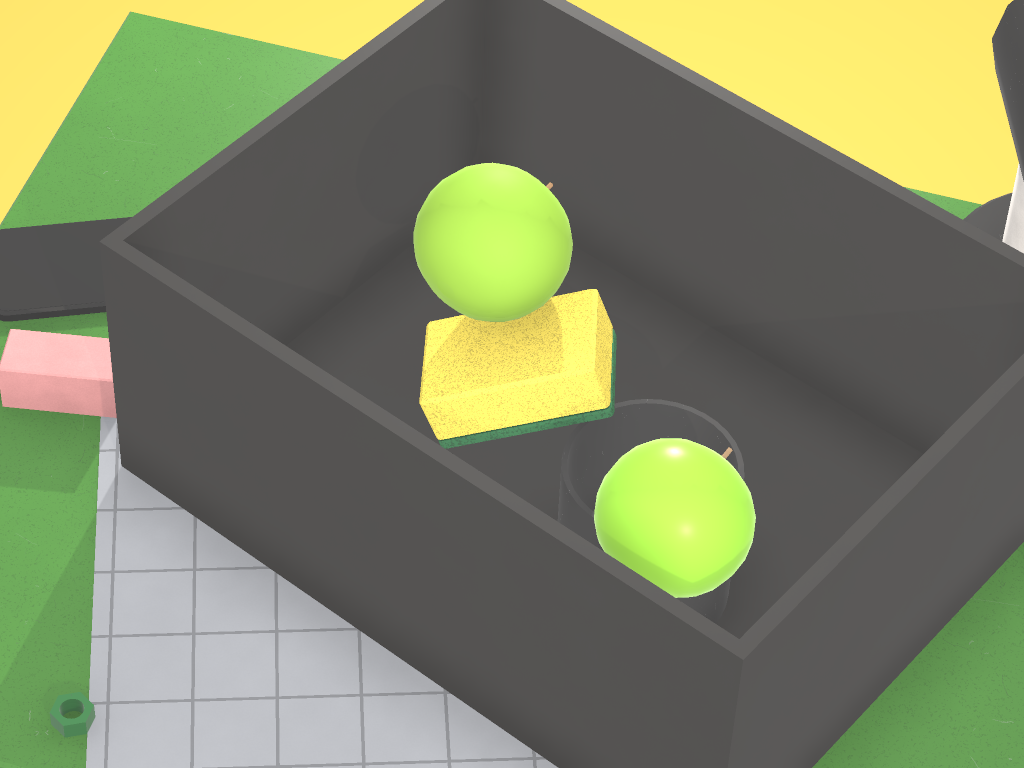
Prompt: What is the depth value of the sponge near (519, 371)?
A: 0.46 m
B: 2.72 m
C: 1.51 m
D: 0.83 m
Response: C

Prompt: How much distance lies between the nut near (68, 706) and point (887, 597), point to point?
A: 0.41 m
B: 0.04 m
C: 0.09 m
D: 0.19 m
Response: A

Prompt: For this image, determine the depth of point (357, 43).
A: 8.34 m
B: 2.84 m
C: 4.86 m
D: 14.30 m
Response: B

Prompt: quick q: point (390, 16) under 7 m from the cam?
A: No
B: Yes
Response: B

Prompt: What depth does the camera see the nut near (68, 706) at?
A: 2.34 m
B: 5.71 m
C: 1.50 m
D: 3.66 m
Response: C

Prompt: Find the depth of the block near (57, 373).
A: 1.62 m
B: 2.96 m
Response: A

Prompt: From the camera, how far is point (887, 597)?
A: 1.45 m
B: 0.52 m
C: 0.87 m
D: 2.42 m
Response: A

